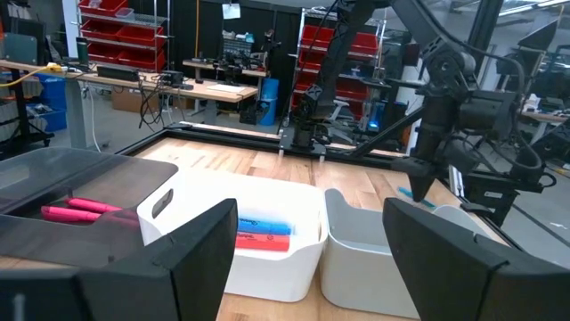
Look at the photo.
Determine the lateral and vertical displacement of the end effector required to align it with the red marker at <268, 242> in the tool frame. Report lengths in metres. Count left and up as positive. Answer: +0.036, -0.173
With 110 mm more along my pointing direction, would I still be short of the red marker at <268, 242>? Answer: Yep.
